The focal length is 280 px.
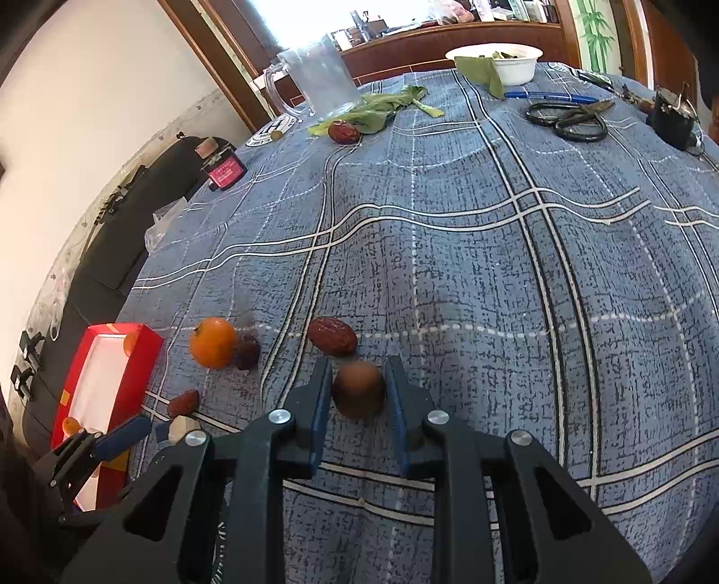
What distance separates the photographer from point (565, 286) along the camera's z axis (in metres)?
0.11

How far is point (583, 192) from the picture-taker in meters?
0.13

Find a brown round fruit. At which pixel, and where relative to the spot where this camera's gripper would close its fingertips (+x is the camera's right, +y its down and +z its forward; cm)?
[358,390], offset (0.0, 0.2, -2.0)

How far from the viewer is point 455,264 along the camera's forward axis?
5.48 inches

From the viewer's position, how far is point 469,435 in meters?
0.07

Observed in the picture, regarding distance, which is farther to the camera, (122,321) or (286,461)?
(122,321)

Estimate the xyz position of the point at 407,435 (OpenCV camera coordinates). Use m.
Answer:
(0.015, 0.041, 0.074)

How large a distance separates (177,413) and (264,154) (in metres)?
0.42

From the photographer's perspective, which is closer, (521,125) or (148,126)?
(521,125)

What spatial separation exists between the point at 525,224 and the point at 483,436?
4.73 inches

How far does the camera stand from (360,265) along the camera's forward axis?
17.1cm

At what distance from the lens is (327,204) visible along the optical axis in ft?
0.74

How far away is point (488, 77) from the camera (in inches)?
9.31

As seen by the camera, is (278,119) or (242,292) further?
(278,119)

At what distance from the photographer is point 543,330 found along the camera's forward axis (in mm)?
105

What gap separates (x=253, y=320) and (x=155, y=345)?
14.2cm

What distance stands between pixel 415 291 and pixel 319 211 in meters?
0.13

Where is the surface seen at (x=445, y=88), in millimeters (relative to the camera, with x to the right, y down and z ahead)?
(134, -314, 313)
